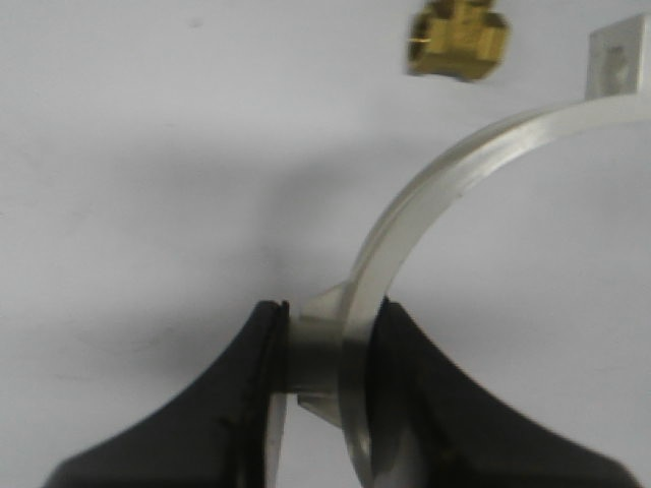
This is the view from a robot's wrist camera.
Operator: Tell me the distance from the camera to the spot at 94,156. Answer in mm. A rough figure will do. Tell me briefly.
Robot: Depth: 196 mm.
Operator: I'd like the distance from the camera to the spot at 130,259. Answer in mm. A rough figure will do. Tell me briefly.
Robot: It's 201 mm away.
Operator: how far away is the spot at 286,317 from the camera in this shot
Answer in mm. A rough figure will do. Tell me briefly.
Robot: It's about 124 mm away.
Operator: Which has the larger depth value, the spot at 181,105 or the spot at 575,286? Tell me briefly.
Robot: The farther one is the spot at 575,286.
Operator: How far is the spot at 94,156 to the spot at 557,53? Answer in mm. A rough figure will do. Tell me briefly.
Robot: Roughly 211 mm in a straight line.
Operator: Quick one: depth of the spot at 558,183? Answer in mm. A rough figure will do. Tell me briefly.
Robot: Depth: 240 mm.
